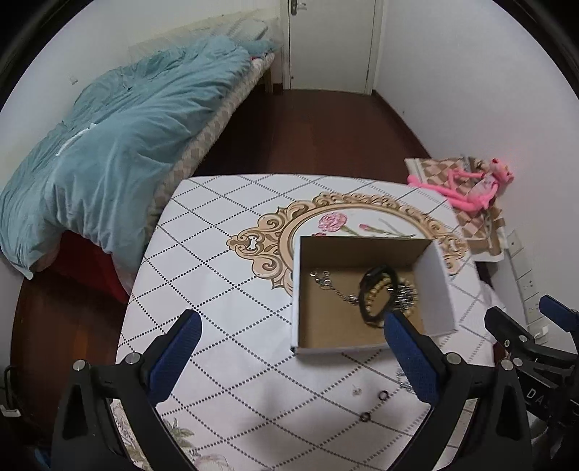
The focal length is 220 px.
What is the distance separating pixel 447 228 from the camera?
33.9 centimetres

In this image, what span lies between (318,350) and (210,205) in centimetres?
29.6

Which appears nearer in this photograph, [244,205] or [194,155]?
[244,205]

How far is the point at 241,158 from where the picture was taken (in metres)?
1.17

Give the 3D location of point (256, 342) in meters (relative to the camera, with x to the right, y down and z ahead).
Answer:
(-0.041, 0.115, 0.247)

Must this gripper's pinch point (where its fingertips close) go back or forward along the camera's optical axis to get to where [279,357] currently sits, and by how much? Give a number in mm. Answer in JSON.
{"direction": "forward", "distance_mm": 107}

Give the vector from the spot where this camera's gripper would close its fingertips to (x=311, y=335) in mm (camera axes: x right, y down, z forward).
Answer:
(24, 71, 120)

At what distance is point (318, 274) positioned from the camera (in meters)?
0.29

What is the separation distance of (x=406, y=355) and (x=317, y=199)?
31.8 cm

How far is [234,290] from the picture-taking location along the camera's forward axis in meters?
0.28

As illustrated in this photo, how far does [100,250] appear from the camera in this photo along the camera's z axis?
0.31 metres

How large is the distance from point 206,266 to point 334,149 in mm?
1166

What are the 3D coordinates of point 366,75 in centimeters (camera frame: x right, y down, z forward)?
(75.9, -173.0, 167.0)

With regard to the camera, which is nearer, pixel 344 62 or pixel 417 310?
pixel 417 310

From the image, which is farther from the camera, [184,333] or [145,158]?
[145,158]

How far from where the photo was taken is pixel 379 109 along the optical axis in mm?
1659

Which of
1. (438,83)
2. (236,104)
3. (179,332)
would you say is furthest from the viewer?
(438,83)

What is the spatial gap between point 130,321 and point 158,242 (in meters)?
0.14

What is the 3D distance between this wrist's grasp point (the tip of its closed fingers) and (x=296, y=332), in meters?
0.07

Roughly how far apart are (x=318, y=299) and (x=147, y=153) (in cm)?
39.0

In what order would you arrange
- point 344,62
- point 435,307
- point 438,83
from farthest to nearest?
point 344,62, point 438,83, point 435,307

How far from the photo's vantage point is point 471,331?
0.23 m

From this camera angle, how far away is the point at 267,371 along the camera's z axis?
0.748 ft

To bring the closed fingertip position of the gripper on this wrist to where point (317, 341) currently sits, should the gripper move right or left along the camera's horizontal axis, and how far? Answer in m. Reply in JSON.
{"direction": "right", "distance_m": 0.031}

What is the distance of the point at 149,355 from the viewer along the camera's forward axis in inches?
2.61

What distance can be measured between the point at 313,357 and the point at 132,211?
34.5 cm

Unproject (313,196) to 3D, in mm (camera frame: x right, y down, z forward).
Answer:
(39, -85, 376)
